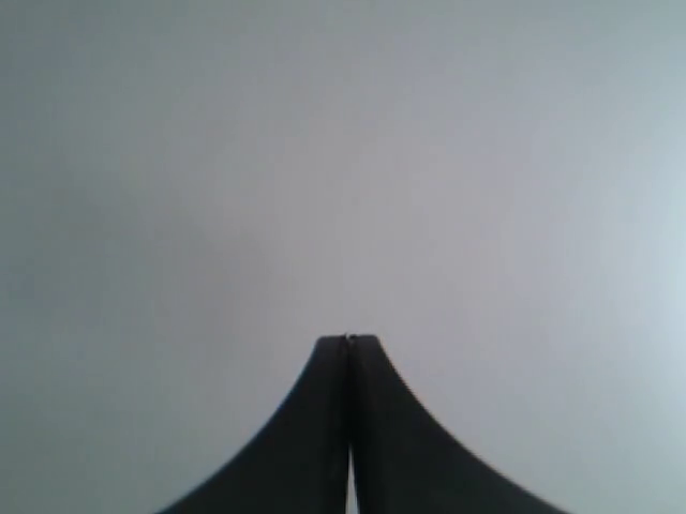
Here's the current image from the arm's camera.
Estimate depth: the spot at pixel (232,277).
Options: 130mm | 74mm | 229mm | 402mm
402mm
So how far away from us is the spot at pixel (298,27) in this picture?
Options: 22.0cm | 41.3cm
41.3cm
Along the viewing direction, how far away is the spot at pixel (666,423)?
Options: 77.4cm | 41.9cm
41.9cm
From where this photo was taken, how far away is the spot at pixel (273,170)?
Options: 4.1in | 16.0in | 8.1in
16.0in
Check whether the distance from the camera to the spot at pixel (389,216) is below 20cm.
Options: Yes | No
No
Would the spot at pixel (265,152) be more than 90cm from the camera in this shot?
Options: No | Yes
No
